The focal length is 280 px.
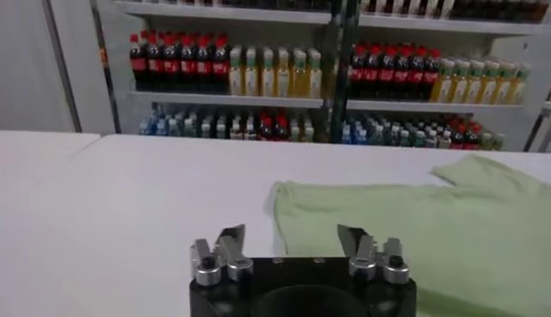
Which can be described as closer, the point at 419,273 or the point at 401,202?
the point at 419,273

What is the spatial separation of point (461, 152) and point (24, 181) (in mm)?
856

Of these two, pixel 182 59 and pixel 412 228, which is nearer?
pixel 412 228

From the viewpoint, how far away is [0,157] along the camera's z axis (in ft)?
1.695

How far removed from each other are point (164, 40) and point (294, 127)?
0.688 meters

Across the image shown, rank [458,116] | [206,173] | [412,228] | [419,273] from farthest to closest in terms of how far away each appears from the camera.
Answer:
1. [458,116]
2. [206,173]
3. [412,228]
4. [419,273]

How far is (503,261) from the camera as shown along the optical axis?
35.0 centimetres

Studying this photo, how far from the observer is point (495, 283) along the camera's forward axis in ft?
1.042

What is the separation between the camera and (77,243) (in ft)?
1.120

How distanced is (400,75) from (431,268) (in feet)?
3.782

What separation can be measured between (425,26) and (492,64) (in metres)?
0.402

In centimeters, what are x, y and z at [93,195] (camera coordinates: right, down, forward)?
(-27.6, 5.0, 42.6)

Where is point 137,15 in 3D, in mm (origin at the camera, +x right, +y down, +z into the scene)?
(-687, -730, 1399)

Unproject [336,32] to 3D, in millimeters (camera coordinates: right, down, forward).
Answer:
(242, -522, 1130)

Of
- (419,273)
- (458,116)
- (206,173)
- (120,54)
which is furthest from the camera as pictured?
(458,116)

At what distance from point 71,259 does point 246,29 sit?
1375mm

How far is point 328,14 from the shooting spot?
3.781 feet

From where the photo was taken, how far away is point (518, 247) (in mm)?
374

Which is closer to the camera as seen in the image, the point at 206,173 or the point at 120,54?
the point at 206,173

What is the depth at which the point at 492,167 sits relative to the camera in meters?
0.579

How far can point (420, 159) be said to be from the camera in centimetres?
60.2

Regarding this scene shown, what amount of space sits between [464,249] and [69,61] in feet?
7.240

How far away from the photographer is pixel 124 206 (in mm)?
409
